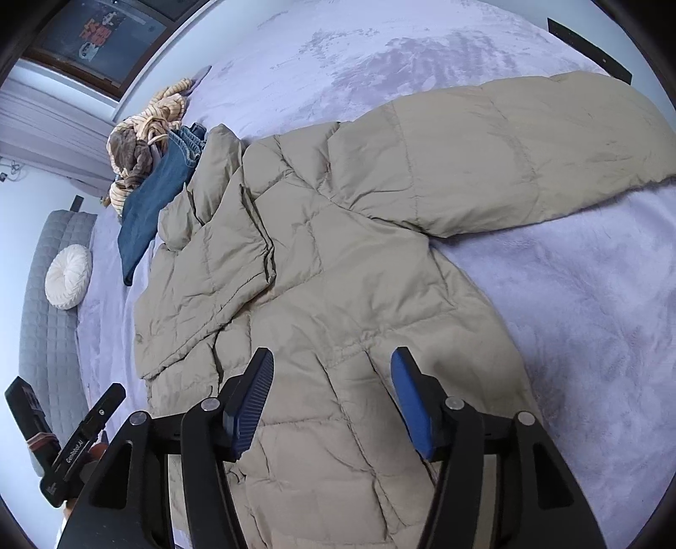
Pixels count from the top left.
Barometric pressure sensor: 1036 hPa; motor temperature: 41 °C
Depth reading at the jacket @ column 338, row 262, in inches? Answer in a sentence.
The distance from the camera to the jacket @ column 338, row 262 is 8.0 inches.
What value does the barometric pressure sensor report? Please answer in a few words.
It reports 1036 hPa.
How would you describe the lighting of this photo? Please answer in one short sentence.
The scene is brightly and fairly evenly lit.
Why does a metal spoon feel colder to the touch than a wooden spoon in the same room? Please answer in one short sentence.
Metal conducts heat away from the hand faster than wood does.
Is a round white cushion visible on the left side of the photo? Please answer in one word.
Yes
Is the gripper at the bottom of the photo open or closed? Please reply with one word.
Open
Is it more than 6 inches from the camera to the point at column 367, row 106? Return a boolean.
true
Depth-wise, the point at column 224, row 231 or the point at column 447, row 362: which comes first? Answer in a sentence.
Between the point at column 447, row 362 and the point at column 224, row 231, the nearer to the camera turns out to be the point at column 447, row 362.
